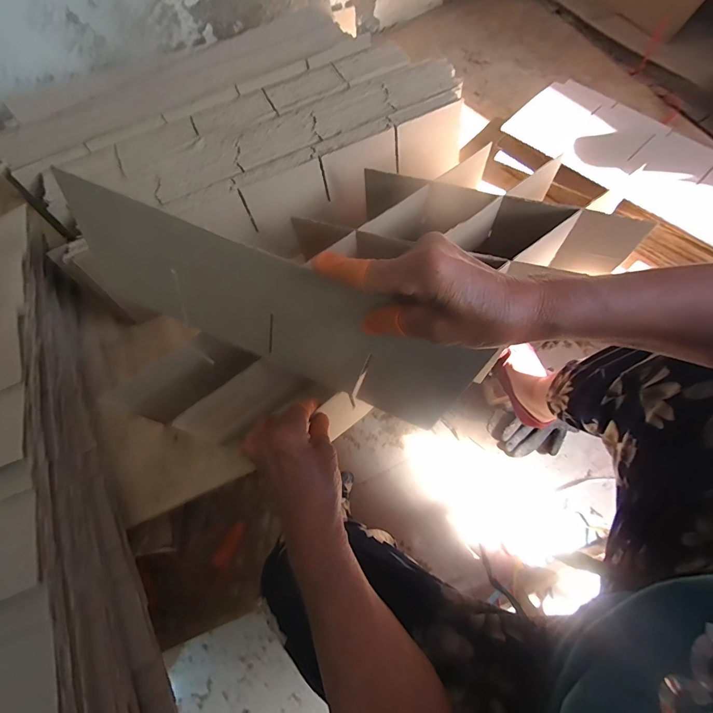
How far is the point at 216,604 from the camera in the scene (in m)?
0.524

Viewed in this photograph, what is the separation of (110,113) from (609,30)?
929 millimetres

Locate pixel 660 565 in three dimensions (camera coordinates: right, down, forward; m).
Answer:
(0.286, 0.197, 0.353)

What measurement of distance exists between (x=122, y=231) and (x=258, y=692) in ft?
2.671

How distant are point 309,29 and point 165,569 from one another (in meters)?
0.844

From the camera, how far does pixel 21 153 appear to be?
1.735ft

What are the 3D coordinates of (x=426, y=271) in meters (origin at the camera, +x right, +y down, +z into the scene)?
(0.040, -0.049, 0.216)

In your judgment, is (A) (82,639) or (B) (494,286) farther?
(A) (82,639)

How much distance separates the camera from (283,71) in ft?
1.883

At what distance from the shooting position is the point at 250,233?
0.546 metres

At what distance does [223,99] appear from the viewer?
1.823ft

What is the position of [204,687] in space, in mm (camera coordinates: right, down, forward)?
(-281, 610, 692)

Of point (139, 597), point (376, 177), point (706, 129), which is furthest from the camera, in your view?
point (706, 129)

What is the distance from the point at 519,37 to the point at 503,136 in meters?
0.350

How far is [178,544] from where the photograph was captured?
19.57 inches

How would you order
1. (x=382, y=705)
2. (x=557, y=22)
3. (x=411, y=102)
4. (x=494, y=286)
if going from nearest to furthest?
(x=494, y=286), (x=382, y=705), (x=411, y=102), (x=557, y=22)

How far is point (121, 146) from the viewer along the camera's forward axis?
534 mm

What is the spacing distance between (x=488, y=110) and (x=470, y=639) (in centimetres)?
80.5

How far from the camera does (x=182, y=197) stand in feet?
1.604

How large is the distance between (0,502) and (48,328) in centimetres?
21.7

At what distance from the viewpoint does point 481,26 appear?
0.791 metres

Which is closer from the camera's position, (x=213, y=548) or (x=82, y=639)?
(x=82, y=639)
